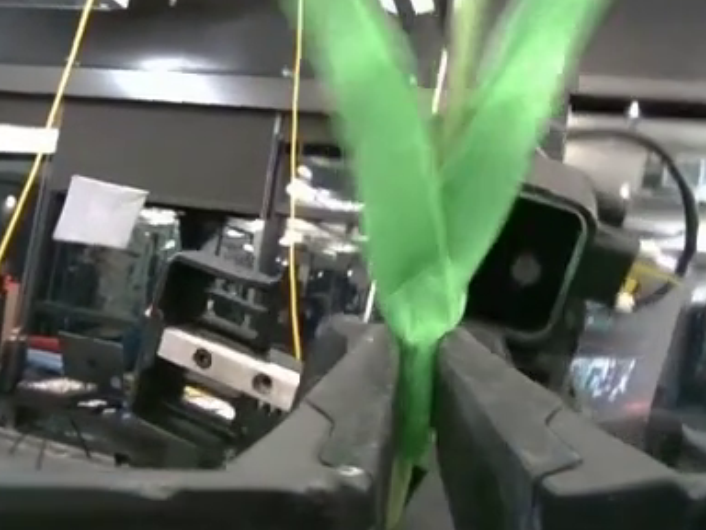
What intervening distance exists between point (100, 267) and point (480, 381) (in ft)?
13.239

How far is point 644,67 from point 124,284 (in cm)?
321.6

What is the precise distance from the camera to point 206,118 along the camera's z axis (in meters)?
3.568

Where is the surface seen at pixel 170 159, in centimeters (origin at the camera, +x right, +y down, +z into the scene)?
(-110.8, -64.4, 360.9)

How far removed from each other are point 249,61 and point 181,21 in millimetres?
551

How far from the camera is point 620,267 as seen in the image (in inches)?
6.63

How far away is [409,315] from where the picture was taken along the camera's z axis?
102 mm

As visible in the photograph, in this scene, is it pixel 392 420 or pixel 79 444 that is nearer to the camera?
pixel 392 420

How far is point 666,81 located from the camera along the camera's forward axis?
290.6 cm

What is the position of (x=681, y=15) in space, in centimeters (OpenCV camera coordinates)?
(166.3, -126.3, 292.3)

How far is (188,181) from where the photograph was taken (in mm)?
3575

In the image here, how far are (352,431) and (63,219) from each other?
3.606m

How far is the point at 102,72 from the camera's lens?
371.8 cm

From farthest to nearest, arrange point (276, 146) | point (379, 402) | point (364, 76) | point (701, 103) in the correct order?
point (276, 146) > point (701, 103) > point (364, 76) > point (379, 402)

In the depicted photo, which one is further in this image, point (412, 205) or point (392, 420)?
point (412, 205)

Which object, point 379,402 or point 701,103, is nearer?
point 379,402

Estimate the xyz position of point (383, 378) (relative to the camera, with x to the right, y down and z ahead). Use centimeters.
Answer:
(0.4, 1.5, 8.2)

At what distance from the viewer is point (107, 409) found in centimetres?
208.0

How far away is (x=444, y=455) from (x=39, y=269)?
4.141m

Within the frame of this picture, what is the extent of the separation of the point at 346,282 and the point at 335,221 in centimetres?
36.8

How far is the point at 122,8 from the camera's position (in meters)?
3.622

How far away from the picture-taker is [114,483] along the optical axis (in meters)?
0.036

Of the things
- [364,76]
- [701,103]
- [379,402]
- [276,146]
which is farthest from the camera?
[276,146]
